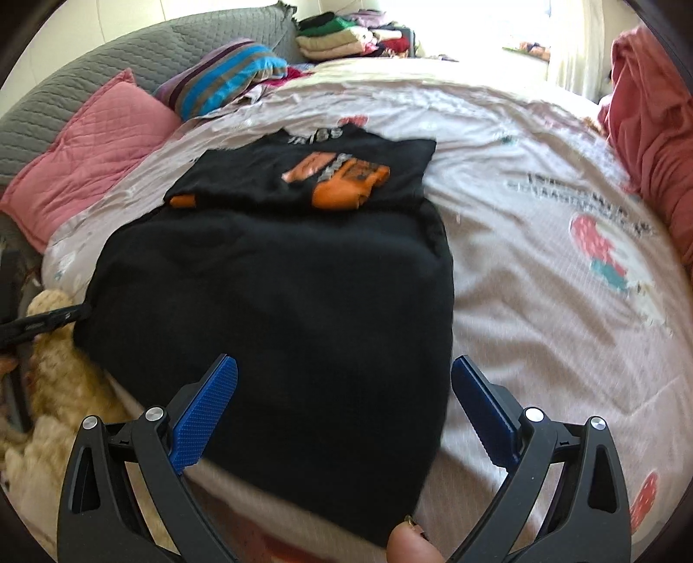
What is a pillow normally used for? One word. Resting
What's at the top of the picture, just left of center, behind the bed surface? It's a stack of folded clothes or fabrics.
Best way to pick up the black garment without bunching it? Grip the edges and lift gently
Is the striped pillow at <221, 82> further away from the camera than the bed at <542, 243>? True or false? True.
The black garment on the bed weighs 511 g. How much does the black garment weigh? The black garment weighs 511 g.
